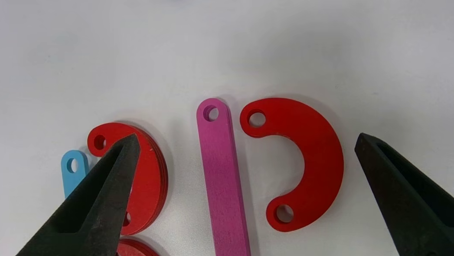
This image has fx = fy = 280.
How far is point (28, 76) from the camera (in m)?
0.213
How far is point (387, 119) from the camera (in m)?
0.131
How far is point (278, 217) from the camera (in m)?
0.144
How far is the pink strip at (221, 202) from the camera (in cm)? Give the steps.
True size ≈ 1.9 cm
Endpoints: (208, 204), (242, 200)
Apparent size = √((242 - 208)² + (204 - 200)²) = 34 px
Depth = focal length × true size / apparent size = 280 × 1.9 / 34 = 15.6 cm
